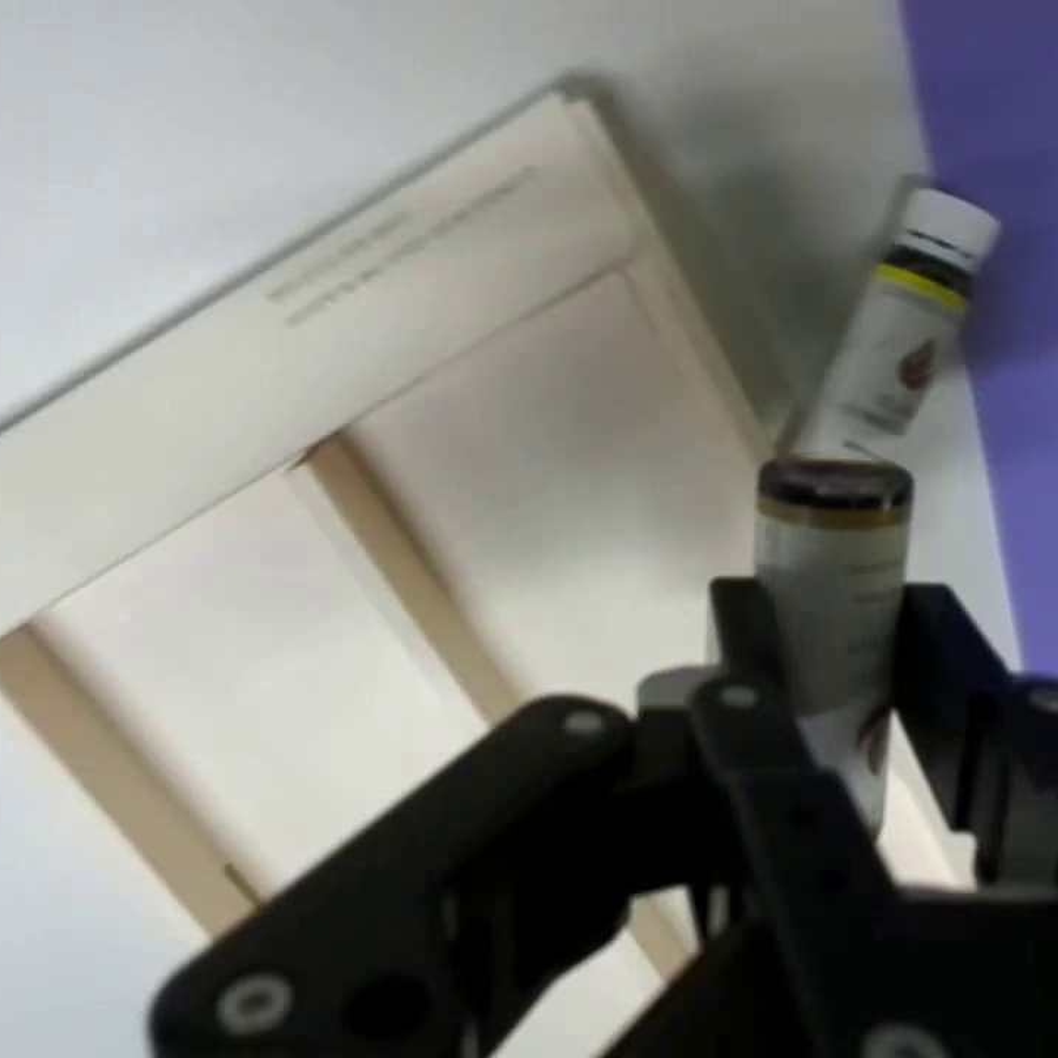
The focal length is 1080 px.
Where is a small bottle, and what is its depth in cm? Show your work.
Location: (913, 306)
Edge pixels: (854, 314), (947, 356)
Span in pixels = √((947 − 854)² + (356 − 314)²) = 102 px
Physical span ≈ 2.4 cm
Depth = focal length × physical span / span in pixels = 1080 × 2.4 / 102 = 25.4 cm
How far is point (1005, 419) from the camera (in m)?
0.28
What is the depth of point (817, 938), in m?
0.08
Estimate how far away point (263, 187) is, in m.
0.24
